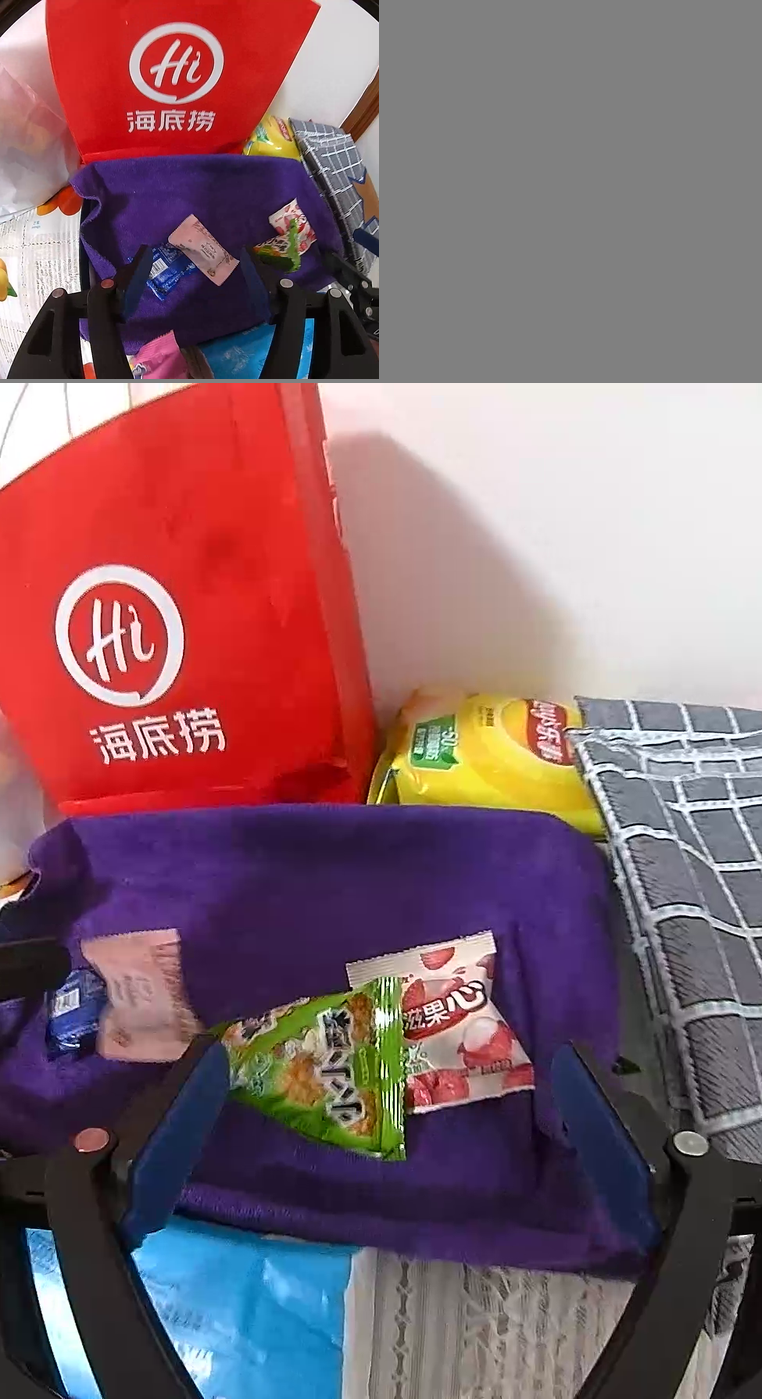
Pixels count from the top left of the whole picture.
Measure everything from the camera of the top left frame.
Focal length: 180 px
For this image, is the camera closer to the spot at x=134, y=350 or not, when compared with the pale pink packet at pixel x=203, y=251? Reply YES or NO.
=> YES
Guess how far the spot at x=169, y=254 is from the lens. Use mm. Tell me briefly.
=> The spot at x=169, y=254 is at a depth of 170 mm.
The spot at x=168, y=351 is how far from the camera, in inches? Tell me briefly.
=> The spot at x=168, y=351 is at a depth of 3.1 in.
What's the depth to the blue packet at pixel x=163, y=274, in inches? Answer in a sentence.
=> From the lens, the blue packet at pixel x=163, y=274 is about 6.3 in away.
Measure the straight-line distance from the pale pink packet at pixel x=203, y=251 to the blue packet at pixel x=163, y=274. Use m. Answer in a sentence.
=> Measured point to point, the pale pink packet at pixel x=203, y=251 and the blue packet at pixel x=163, y=274 are 0.046 m apart.
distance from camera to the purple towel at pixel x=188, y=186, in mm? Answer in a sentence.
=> In this image, the depth of the purple towel at pixel x=188, y=186 is roughly 238 mm.
